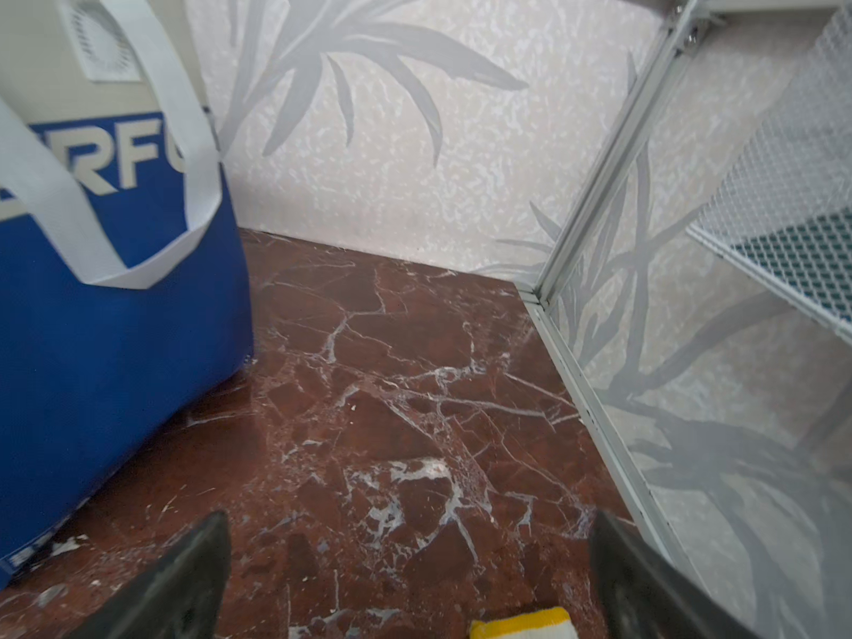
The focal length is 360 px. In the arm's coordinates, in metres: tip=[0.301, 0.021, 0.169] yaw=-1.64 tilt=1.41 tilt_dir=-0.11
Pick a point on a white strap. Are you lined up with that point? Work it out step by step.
White strap: at (76, 236)
Where the gripper would land, going straight down: below the image
Offset right in the image ~ -0.151 m
Offset up in the image ~ 0.102 m
Image right, in the arm's axes = (cos(yaw), sin(yaw)) = (cos(-1.64), sin(-1.64)) = (-0.069, -0.998)
Image up, in the arm's axes = (-sin(yaw), cos(yaw)) = (0.998, -0.069)
Move = offset right * image right + offset up * image up = -0.151 * (-0.069, -0.998) + 0.102 * (0.998, -0.069) = (0.112, 0.144) m
New position = tip + move = (0.301, 0.021) + (0.112, 0.144) = (0.413, 0.165) m
Distance to move = sqrt(0.112**2 + 0.144**2) = 0.182 m
Lined up (within 0.02 m)? 0.182 >= 0.02, so no
